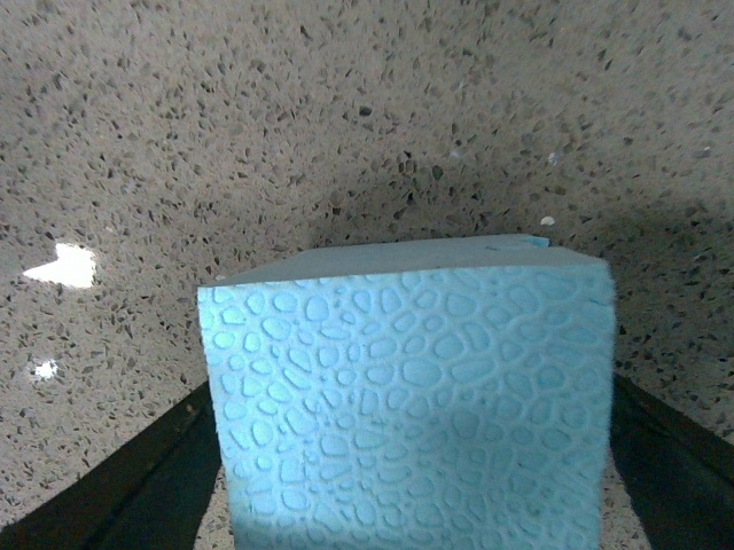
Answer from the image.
Work out how far the gripper fingertips are from the resting blue block at [411, 392]. In meters, please.

0.04 m

